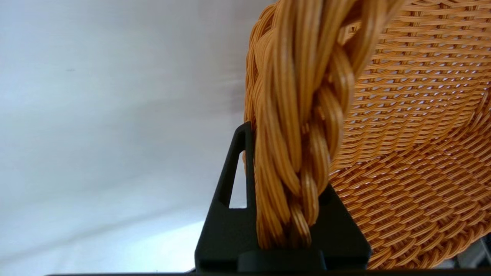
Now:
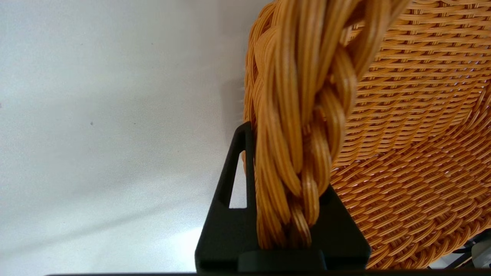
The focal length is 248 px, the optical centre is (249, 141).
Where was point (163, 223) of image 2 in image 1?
[158, 219]
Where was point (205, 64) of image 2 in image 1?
[205, 41]
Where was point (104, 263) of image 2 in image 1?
[93, 264]
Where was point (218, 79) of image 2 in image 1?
[217, 59]
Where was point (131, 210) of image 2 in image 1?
[124, 201]
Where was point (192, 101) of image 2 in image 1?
[192, 81]
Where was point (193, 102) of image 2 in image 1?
[193, 82]
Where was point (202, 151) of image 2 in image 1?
[200, 138]
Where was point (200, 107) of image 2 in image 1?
[199, 88]
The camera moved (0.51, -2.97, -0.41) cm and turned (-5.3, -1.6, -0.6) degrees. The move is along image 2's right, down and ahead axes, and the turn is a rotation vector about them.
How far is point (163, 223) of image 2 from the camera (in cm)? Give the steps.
Match in image 1: (158, 219)
Lens distortion: small
Without the rotation = (158, 219) rotated by (5.3, 1.6, 0.6) degrees = (167, 193)
Parallax in y = 193 − 223 = -30 px
Pixels from centre = 193 − 141 = 52 px
Depth = (focal length × move down − pixels from centre × move ahead) / parallax = (248 × (-2.97) − 52 × (-0.41)) / (-30) = (-736.56 − (-21.32)) / (-30) = -715.24 / (-30) = 23.8 cm
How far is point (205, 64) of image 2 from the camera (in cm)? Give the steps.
Match in image 1: (205, 41)
Lens distortion: small
Without the rotation = (205, 41) rotated by (5.3, 1.6, 0.6) degrees = (212, 13)
Parallax in y = 13 − 64 = -51 px
Pixels from centre = 13 − 141 = -128 px
Depth = (focal length × move down − pixels from centre × move ahead) / parallax = (248 × (-2.97) − (-128) × (-0.41)) / (-51) = (-736.56 − 52.48) / (-51) = -789.04 / (-51) = 15.5 cm
